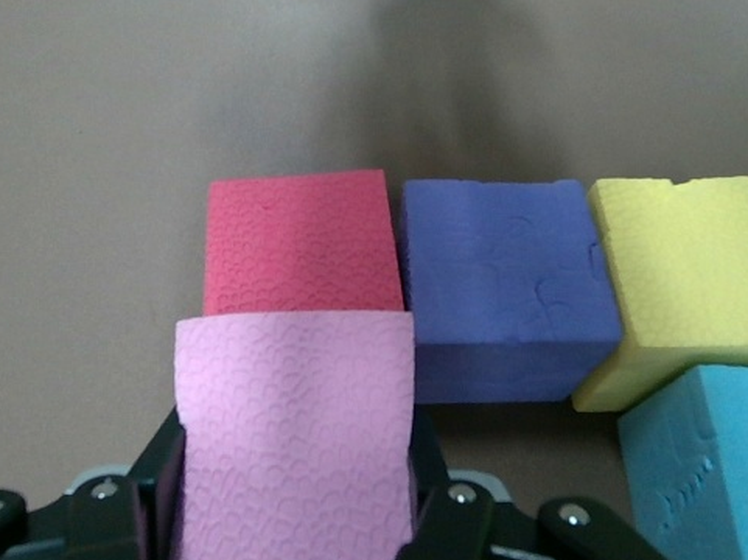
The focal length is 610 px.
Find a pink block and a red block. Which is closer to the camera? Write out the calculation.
Pink block: at (294, 447), depth ≈ 13.7 cm
Red block: at (299, 243), depth ≈ 19.1 cm
Compare the depths: 13.7 < 19.1
Closer to the camera: pink block
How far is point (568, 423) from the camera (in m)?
0.215
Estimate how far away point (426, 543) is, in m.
0.095
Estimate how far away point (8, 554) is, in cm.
10.4
